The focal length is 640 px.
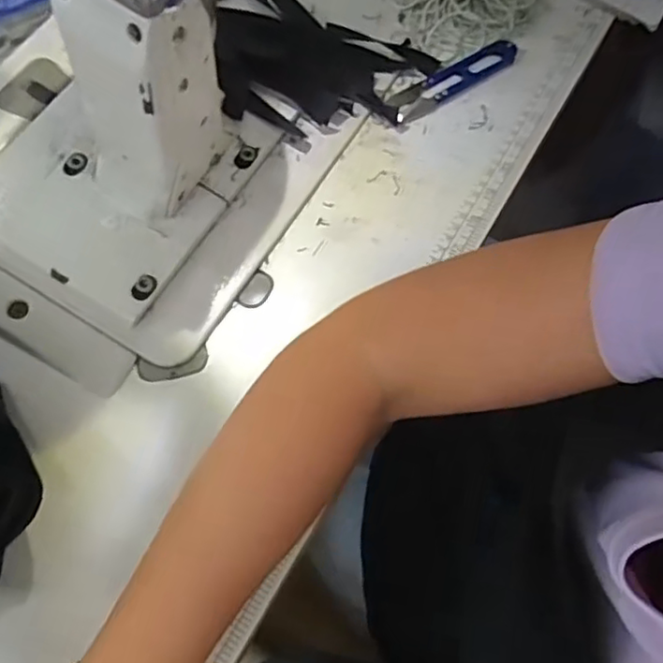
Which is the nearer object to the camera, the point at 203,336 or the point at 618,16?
the point at 203,336

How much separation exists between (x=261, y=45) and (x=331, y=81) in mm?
53

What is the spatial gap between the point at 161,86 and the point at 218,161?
11.0 cm

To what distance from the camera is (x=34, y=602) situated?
0.341 meters

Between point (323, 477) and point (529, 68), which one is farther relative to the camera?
point (529, 68)

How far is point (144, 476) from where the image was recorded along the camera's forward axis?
1.221 feet

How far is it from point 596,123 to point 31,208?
60.0 cm

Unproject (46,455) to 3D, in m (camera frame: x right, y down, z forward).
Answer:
(-0.166, 0.072, 0.372)

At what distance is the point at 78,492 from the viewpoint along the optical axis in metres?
0.367

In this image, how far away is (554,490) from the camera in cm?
31.3

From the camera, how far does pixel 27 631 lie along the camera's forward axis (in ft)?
1.096

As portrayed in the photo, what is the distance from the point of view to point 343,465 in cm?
30.5

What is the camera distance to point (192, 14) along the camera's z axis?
0.292 metres

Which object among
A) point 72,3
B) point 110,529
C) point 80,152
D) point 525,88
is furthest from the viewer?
point 525,88

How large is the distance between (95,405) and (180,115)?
17.6 cm

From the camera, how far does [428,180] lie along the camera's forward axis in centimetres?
44.2

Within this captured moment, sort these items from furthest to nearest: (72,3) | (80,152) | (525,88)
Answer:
(525,88), (80,152), (72,3)

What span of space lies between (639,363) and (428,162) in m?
0.239

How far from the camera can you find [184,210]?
1.346 ft

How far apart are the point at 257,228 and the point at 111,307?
0.106 meters

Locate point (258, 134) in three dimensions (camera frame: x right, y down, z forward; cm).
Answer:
(-4.9, -13.3, 43.3)

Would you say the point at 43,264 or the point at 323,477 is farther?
the point at 43,264

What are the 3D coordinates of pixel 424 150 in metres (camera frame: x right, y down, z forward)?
(0.066, -0.128, 0.453)
